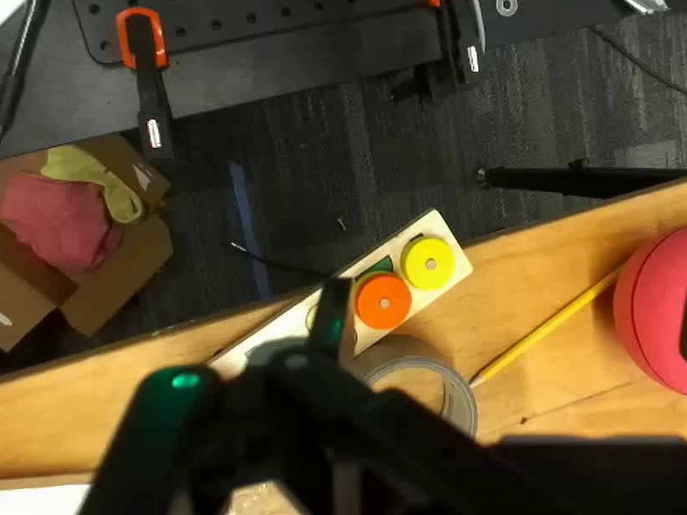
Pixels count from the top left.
How wide is the yellow disc near 429,255, for grasping purposes? (Unit: centimetres) No need to be exact. Reply in plain English. The yellow disc near 429,255: about 4 centimetres.
Please tell me whether the yellow disc near 429,255 or the cloth near 70,167 is farther from the camera. Reply in plain English. It would be the cloth.
what's the real distance the cloth near 70,167 to the yellow disc near 429,255
(Unit: centimetres) No need to be exact. Reply in plain English. Close to 92 centimetres.
